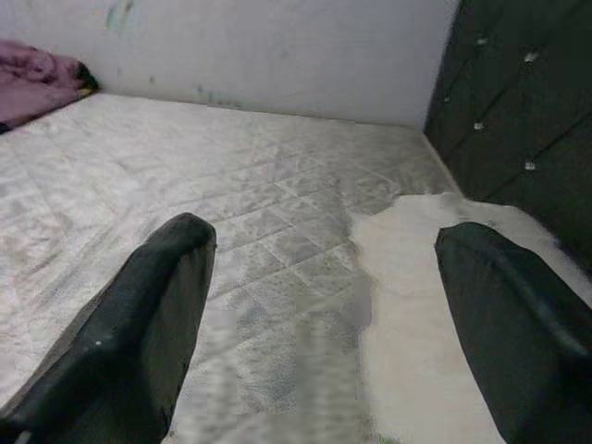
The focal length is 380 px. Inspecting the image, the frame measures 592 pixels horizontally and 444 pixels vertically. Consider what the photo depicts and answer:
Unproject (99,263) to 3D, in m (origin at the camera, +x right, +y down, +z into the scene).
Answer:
(-0.339, 0.078, 0.646)

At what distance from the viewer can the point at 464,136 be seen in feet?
3.295

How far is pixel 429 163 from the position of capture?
3.706 feet

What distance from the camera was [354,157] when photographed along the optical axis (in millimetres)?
1122

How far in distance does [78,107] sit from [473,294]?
1.456 metres

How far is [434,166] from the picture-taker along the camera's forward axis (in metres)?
1.107

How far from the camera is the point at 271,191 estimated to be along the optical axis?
0.908 metres

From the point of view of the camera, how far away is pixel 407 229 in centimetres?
59.5

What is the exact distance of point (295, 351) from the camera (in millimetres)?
537

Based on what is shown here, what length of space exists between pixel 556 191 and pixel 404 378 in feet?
1.493

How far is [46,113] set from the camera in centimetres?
119.0

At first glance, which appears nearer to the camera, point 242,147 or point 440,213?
point 440,213

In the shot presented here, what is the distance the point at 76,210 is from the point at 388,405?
27.57 inches

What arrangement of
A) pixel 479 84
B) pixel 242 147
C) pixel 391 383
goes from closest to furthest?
pixel 391 383 < pixel 479 84 < pixel 242 147

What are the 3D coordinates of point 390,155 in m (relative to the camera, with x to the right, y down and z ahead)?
(0.292, -0.191, 1.156)

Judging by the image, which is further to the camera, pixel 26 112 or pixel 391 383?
pixel 26 112

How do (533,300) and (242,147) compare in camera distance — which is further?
(242,147)

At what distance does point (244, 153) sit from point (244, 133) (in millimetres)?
156

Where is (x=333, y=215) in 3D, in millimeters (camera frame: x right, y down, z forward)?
(84, -6, 848)

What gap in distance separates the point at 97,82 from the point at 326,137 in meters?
0.899

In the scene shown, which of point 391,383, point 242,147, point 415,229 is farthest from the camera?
point 242,147

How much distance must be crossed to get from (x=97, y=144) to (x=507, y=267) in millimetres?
1148

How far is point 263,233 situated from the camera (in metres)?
0.764
